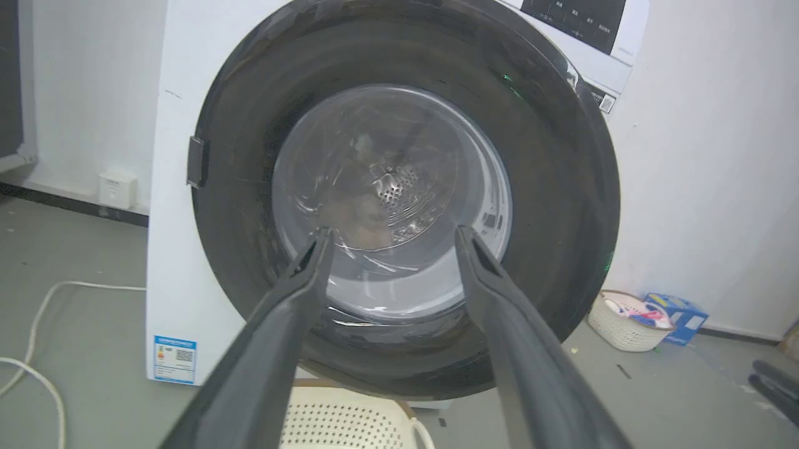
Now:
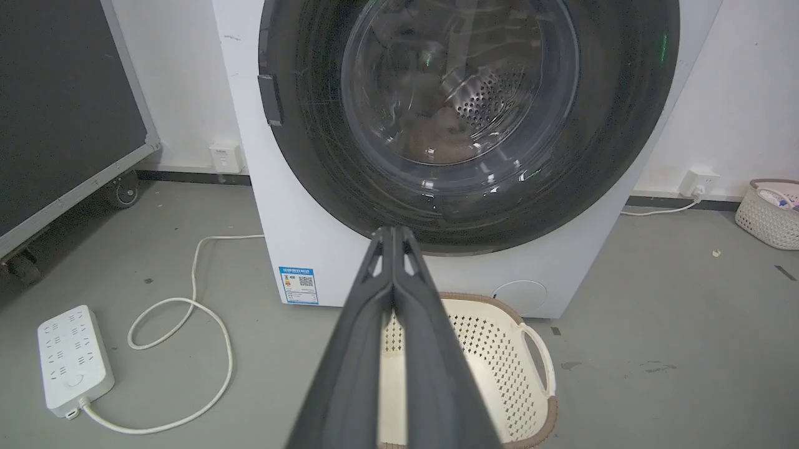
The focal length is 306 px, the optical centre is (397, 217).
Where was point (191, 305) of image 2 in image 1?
[20, 370]
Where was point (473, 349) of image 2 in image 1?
[362, 443]
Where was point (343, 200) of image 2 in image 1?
[252, 273]
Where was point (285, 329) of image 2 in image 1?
[143, 412]
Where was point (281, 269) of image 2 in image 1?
[156, 339]
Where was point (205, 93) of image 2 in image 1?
[114, 117]
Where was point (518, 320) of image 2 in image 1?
[410, 414]
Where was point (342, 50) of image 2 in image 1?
[284, 134]
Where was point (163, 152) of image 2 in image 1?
[37, 167]
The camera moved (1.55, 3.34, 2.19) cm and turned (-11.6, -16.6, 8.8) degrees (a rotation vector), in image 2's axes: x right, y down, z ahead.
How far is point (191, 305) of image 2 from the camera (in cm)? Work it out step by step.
Same point in image 1: (20, 370)
Lens distortion: too large to triangulate
Depth ≈ 68.6 cm
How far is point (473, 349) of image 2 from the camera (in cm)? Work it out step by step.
Same point in image 1: (362, 443)
Lens distortion: small
With the camera's turn undone = (362, 443) rotated by (11.6, 16.6, -8.8) degrees = (478, 358)
Parallax in y = 358 − 349 = 9 px, too small to triangulate
Depth ≈ 59.6 cm
